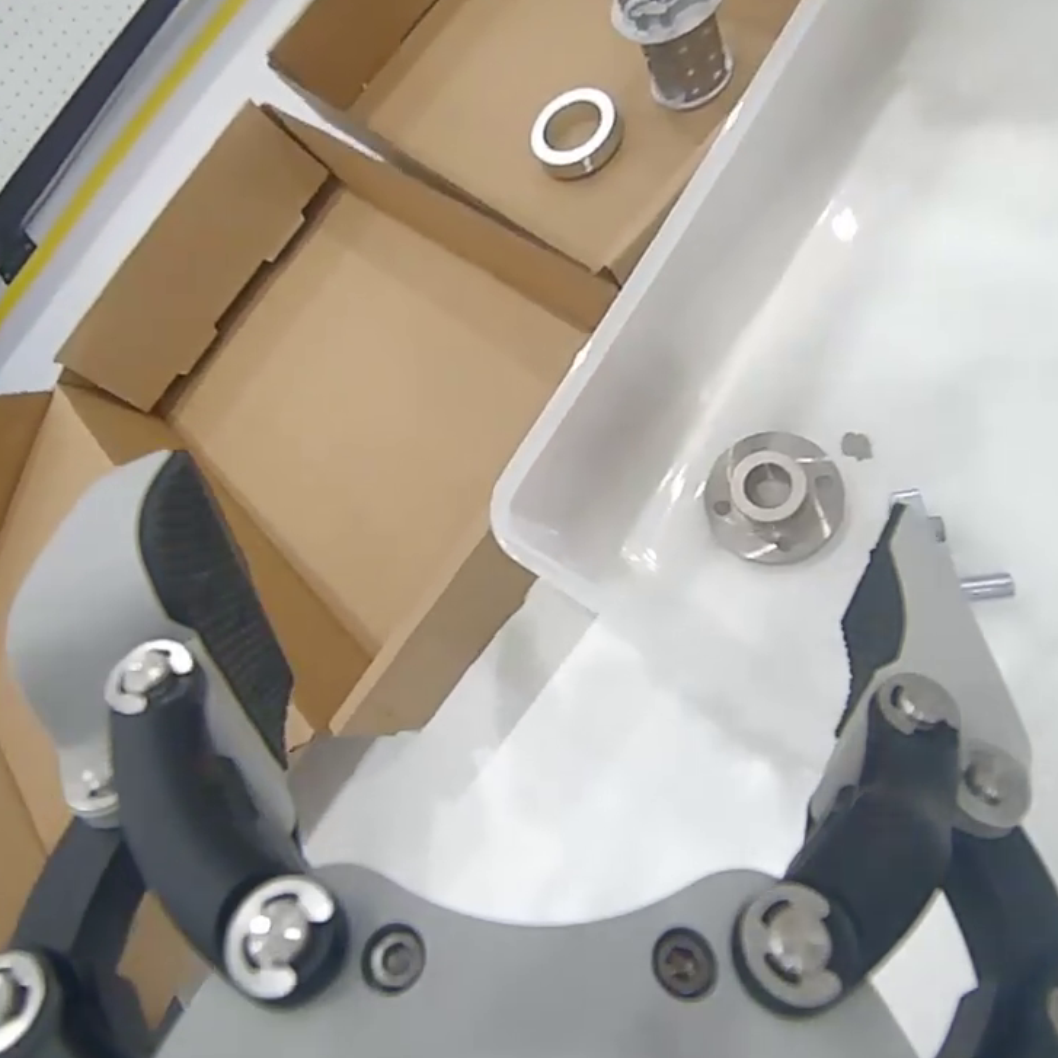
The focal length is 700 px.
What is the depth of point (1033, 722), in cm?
23.8
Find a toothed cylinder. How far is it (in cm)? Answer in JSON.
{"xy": [680, 41], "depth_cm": 33.5}
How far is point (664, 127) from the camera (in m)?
0.368
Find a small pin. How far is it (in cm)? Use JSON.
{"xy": [990, 584], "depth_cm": 25.1}
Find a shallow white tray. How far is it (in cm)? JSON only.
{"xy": [699, 198], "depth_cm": 25.0}
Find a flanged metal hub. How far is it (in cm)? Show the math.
Location: (769, 491)
Opposite edges: (706, 512), (845, 485)
Size in the image = sqrt((845 - 706)**2 + (512 - 485)**2) = 142 px
Actual size ~ 5.6 cm
Depth = focal length * actual size / size in the image = 700 * 5.6 / 142 = 27.6 cm
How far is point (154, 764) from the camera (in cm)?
7.6
